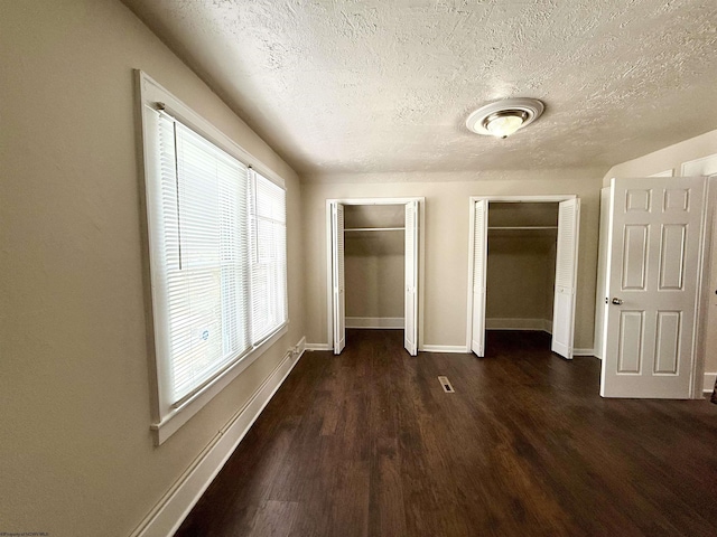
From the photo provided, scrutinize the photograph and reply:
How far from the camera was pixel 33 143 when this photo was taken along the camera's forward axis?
0.76m

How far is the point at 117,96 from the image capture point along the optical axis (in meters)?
1.02

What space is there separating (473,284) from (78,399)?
3543mm

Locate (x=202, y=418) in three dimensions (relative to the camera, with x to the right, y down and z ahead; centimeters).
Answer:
(-93, 89, 149)

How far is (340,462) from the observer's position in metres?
1.65

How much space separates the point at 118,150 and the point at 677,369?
14.4 ft

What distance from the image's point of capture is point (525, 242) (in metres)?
4.28

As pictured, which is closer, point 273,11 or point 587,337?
point 273,11

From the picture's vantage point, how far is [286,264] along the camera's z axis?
2.85 meters

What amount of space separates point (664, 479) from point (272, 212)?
3.45m

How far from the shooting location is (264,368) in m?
2.34

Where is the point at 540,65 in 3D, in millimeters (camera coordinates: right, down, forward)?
(985, -1100, 1356)

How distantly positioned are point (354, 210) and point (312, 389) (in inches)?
103

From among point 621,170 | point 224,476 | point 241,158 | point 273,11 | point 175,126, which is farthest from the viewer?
point 621,170

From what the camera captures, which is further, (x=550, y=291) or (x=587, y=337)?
(x=550, y=291)

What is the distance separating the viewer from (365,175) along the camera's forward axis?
3.32 m

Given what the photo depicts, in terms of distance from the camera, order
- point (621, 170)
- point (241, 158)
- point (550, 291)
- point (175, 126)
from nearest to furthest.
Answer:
1. point (175, 126)
2. point (241, 158)
3. point (621, 170)
4. point (550, 291)

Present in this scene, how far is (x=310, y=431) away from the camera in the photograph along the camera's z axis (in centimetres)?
195

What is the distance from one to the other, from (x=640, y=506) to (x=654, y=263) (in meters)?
2.02

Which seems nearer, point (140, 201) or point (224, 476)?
point (140, 201)

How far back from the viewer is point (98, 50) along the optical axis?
0.95 metres

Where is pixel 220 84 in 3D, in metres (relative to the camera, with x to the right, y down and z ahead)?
(-0.85, -1.13, 1.53)

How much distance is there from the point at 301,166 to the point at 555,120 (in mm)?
2472
